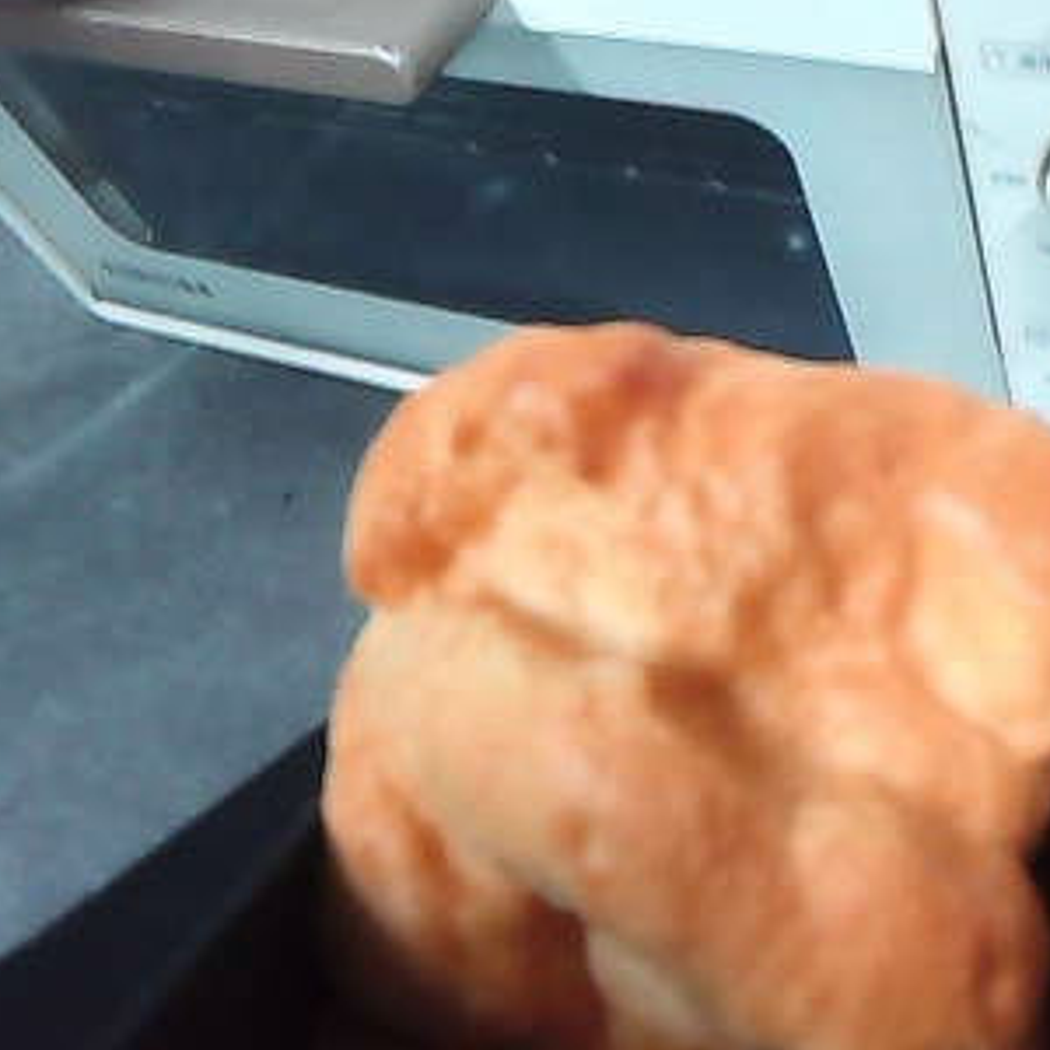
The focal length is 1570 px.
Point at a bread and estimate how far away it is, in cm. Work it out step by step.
Location: (740, 645)
Opposite edges: (329, 750), (1047, 814)
Size in pixels = √((1047 - 329)² + (814 - 750)²) = 721 px
True size ≈ 4.5 cm
Distance from the camera = focal length · true size / size in pixels = 1570 · 4.5 / 721 = 9.8 cm
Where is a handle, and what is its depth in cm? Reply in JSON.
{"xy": [288, 22], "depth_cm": 26.9}
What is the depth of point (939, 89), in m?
0.246
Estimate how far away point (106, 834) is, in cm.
41.4
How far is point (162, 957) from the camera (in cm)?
8.4
